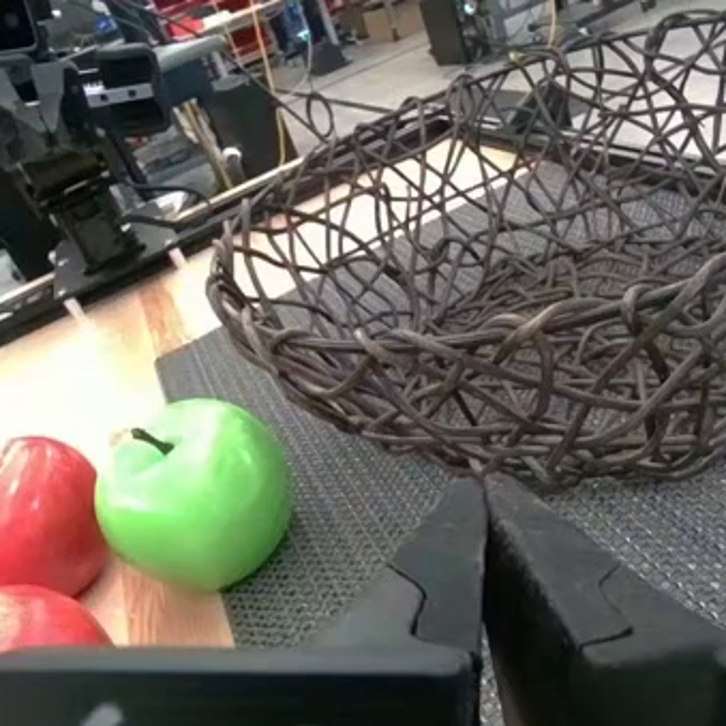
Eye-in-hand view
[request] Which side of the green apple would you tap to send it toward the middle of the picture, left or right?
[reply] left
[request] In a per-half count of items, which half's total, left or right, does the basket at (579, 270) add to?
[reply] right
